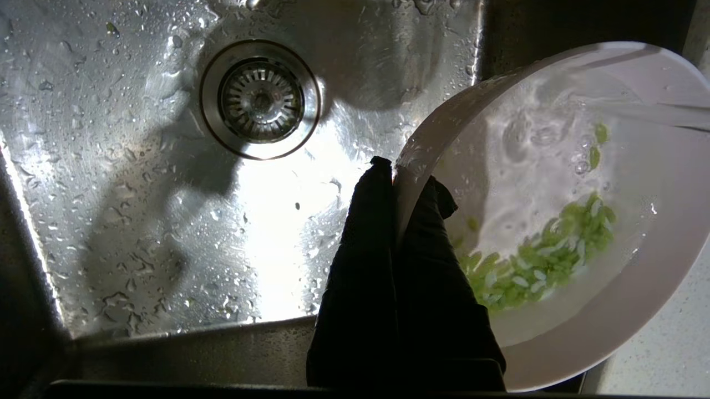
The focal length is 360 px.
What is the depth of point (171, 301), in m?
0.419
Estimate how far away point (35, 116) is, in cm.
32.5
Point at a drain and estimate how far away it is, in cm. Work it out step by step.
Position in the image: (259, 96)
Edges: (204, 75), (315, 124)
Size in pixels = sqrt((315 - 204)^2 + (124 - 75)^2) = 121 px
Physical size: about 11.5 cm
Depth = focal length * physical size / size in pixels = 360 * 11.5 / 121 = 34.2 cm
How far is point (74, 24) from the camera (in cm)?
30.4
